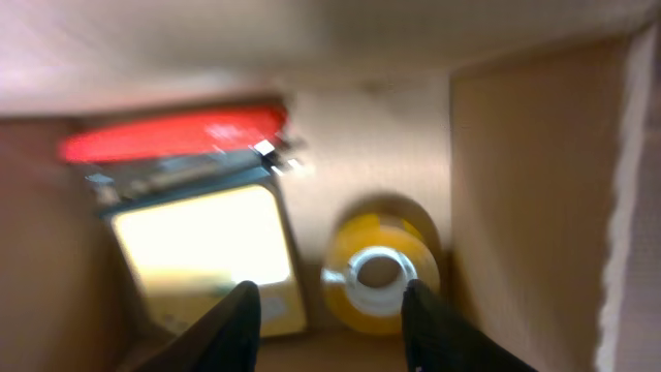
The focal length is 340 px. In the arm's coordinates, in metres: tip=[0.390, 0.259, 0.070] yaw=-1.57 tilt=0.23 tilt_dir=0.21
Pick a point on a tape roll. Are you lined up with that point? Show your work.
Tape roll: pixel (375, 237)
Spot straight below the gripper: (335, 222)
Gap right in the image ≈ 0.019 m
Gap up in the image ≈ -0.002 m
Image right, in the arm's axes = (cos(yaw), sin(yaw)) = (cos(-1.57), sin(-1.57)) = (0.001, -1.000)
Image up, in the arm's axes = (-sin(yaw), cos(yaw)) = (1.000, 0.001)
Move = gap right × image right + gap up × image up = 0.019 × (0.001, -1.000) + (-0.002) × (1.000, 0.001) = (-0.002, -0.019) m
Goal = tip + move = (0.390, 0.259) + (-0.002, -0.019) = (0.388, 0.240) m
Length of the move = √((-0.002)² + (-0.019)²) = 0.019 m
Lined up (within 0.02 m)? 0.019 < 0.02, so yes
